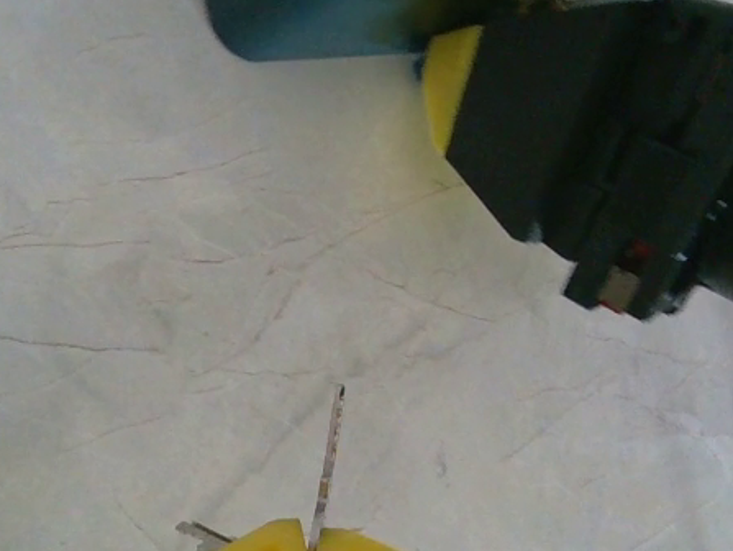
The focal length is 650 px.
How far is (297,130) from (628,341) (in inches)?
7.31

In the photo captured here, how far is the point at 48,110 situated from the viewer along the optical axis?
0.466ft

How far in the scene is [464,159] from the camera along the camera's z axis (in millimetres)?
183

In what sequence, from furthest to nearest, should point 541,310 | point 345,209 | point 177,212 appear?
point 541,310 > point 345,209 > point 177,212

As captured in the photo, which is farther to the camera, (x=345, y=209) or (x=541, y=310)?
(x=541, y=310)

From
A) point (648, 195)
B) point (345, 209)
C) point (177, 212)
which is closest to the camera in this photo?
point (648, 195)

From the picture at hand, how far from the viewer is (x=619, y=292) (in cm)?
15.1

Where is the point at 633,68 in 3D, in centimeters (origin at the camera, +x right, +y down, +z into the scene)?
(6.1, -4.7, 15.6)

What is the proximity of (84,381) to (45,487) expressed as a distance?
0.025 m

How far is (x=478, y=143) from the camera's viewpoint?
7.06 inches

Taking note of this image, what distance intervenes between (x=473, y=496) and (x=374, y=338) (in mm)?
71

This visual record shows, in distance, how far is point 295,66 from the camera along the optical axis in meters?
0.187

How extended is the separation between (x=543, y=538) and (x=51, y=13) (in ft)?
0.772

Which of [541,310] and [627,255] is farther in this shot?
[541,310]

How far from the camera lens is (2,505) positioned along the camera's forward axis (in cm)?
12.9

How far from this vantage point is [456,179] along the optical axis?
227mm

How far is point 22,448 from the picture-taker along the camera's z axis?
132 millimetres

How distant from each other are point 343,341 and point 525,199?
6.5cm

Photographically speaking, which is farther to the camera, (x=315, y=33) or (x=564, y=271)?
(x=564, y=271)

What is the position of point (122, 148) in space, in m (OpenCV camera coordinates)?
(-0.059, -0.031, 0.152)

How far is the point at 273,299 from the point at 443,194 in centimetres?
7.7

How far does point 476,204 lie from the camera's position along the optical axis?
0.765 ft

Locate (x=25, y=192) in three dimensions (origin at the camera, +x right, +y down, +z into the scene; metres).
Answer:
(-0.075, -0.018, 0.137)
